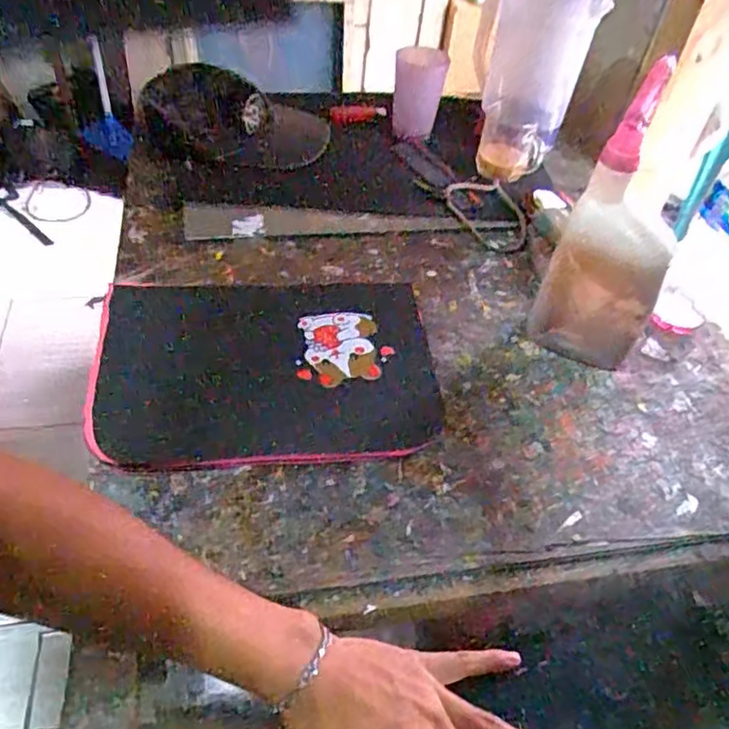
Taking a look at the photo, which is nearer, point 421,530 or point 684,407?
point 421,530

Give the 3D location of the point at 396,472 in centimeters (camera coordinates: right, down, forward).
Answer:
(2.7, 8.9, 51.9)

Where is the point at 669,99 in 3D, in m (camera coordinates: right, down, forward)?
(0.405, -0.351, 0.833)

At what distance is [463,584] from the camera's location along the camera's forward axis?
46.2cm

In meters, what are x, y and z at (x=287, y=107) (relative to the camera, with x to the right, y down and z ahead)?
(-0.101, -0.339, 0.827)

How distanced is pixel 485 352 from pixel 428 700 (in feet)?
1.111

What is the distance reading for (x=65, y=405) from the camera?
4.202ft

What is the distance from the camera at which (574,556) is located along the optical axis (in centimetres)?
48.2

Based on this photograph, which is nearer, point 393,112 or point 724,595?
point 724,595

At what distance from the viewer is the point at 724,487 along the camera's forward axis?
0.533 m

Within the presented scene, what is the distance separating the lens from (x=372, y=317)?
0.634 metres

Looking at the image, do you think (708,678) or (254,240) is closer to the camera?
(708,678)

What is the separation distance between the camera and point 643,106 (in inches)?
18.72

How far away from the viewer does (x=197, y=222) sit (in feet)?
2.266

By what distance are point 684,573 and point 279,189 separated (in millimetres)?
758

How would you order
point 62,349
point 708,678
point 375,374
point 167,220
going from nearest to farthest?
point 708,678 → point 375,374 → point 167,220 → point 62,349

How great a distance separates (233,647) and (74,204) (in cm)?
150.6

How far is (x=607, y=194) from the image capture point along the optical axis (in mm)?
517

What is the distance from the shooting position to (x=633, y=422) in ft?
1.886

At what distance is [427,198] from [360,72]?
130.4cm

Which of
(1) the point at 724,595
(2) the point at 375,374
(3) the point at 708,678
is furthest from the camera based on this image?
(2) the point at 375,374

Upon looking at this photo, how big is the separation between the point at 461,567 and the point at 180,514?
21.5 cm

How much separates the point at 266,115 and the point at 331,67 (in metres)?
1.274
